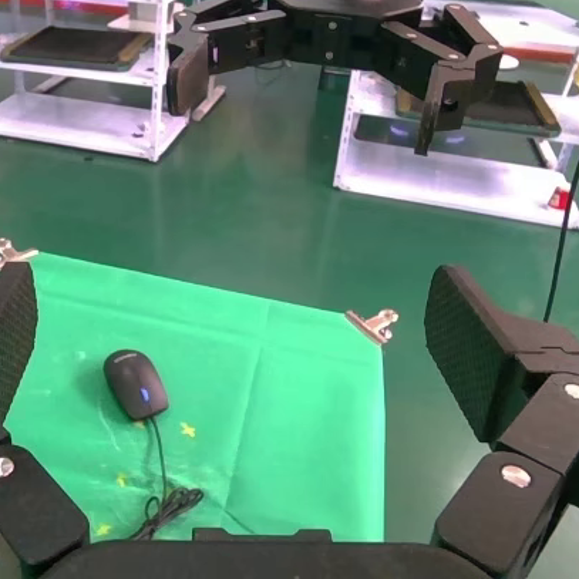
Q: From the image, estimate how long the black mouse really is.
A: It measures roughly 8.6cm.
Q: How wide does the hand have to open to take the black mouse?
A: I'd say 5.4cm.
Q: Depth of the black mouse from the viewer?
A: It's about 70.4cm away.
